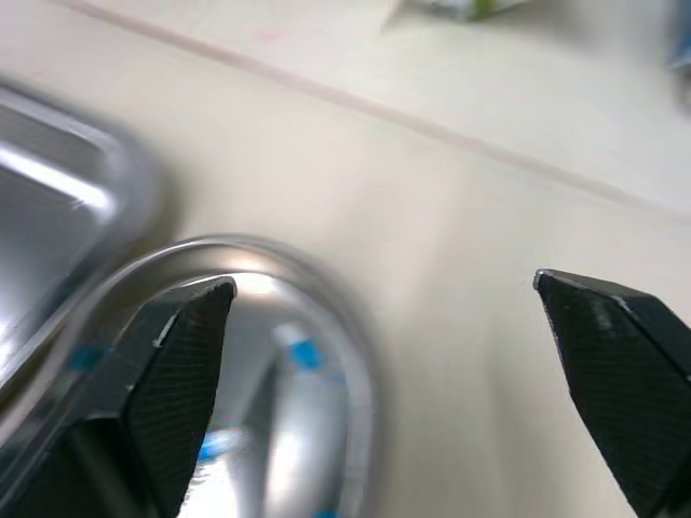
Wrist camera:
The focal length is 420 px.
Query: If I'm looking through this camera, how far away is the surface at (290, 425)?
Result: I'd estimate 14.5 cm.
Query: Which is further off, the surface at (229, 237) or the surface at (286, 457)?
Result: The surface at (229, 237).
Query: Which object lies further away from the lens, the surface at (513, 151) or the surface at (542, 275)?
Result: The surface at (513, 151) is further.
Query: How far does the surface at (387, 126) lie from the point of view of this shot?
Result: That's 22.9 cm.
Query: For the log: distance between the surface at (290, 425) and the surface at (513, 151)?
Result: The distance is about 17.9 cm.
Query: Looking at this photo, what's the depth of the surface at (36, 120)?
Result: I'd estimate 19.2 cm.
